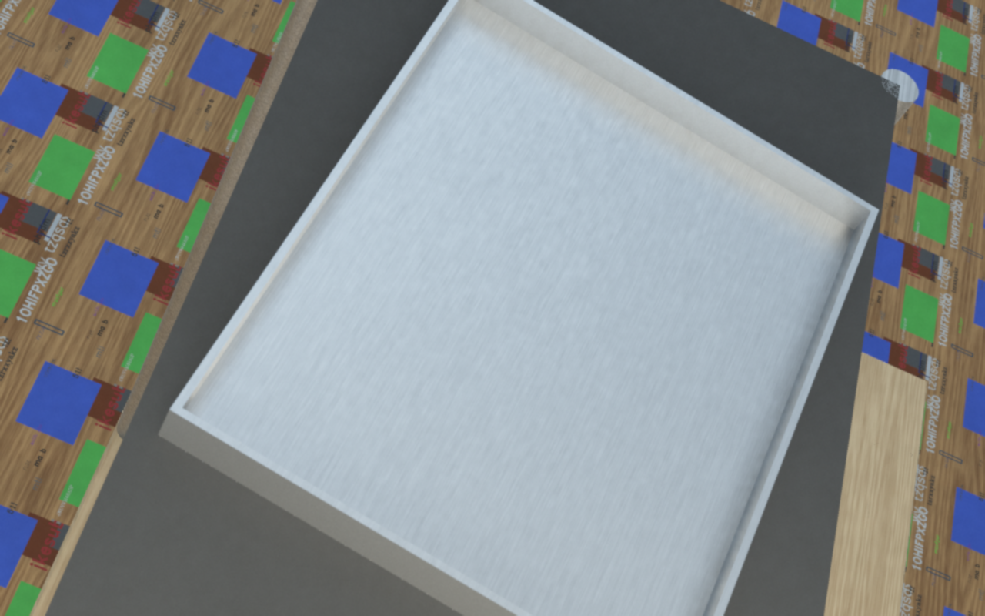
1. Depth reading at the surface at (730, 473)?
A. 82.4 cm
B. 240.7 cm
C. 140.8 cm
A.
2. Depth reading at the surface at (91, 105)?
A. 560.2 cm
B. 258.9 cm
B.
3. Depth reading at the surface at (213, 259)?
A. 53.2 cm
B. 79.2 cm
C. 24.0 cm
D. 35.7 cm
B.
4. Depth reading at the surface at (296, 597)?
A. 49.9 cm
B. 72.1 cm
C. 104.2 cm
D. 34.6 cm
B.
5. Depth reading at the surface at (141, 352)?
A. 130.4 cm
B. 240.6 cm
B.
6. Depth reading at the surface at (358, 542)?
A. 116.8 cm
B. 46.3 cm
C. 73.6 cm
C.
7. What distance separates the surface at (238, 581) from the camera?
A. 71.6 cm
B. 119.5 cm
A.
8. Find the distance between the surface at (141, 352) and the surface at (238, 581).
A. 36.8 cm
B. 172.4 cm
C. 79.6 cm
B.
